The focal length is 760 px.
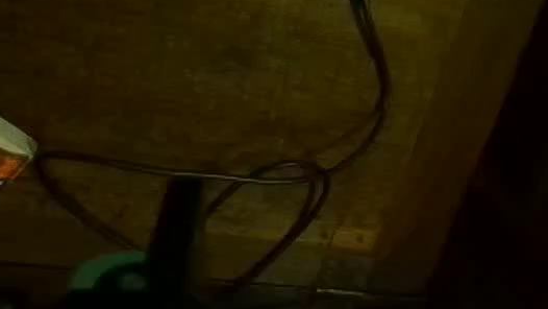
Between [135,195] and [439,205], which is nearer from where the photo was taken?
[135,195]

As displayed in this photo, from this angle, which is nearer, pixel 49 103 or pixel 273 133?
pixel 49 103

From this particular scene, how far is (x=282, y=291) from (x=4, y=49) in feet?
0.913

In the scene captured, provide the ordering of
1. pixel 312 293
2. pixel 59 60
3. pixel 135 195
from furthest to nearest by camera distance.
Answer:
1. pixel 312 293
2. pixel 135 195
3. pixel 59 60

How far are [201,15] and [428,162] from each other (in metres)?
0.217

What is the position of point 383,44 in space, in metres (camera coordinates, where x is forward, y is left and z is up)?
(0.530, -0.077, 0.077)

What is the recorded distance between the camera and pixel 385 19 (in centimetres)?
52.1

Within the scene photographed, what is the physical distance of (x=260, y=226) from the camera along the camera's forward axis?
569 millimetres

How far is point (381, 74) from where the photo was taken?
541 mm

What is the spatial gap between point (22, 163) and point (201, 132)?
12.0cm

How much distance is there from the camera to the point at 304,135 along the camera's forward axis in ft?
1.788

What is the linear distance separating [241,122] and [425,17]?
14.9cm

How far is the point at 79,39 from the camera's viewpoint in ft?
1.538

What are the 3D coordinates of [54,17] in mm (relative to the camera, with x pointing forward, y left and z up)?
(459, 133, 83)

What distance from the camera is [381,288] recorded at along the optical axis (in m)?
0.629

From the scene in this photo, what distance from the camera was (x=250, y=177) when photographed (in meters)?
0.542

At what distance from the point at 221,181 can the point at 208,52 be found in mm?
97

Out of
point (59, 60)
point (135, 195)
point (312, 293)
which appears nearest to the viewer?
point (59, 60)

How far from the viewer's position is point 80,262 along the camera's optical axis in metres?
0.542

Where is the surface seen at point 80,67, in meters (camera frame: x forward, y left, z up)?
(0.477, 0.122, 0.055)

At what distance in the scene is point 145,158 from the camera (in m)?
0.518

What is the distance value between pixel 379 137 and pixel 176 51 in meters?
0.168
